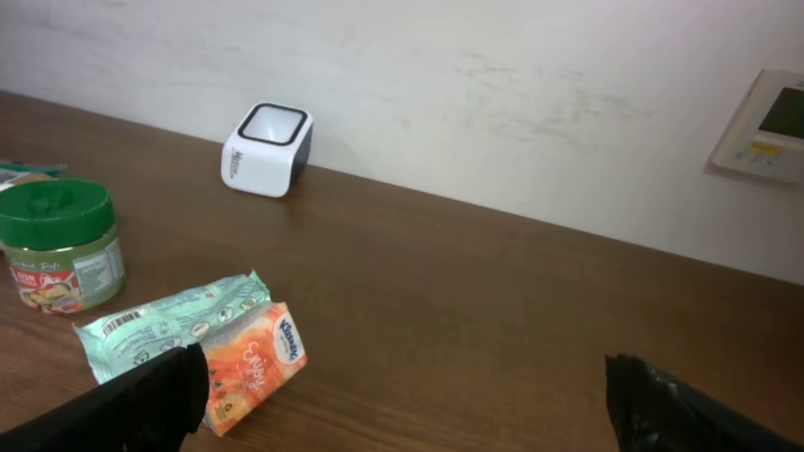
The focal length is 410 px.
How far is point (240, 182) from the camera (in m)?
0.523
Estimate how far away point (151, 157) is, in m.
0.568
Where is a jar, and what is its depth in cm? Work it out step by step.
Pixel: (57, 212)
Endpoints: (49, 181), (72, 310)
Span in pixels = √((72 − 49)² + (310 − 181)²) = 131 px
Actual span ≈ 9.7 cm
Distance = focal length × actual span ÷ span in pixels = 410 × 9.7 ÷ 131 = 30.4 cm
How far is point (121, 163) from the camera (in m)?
0.536
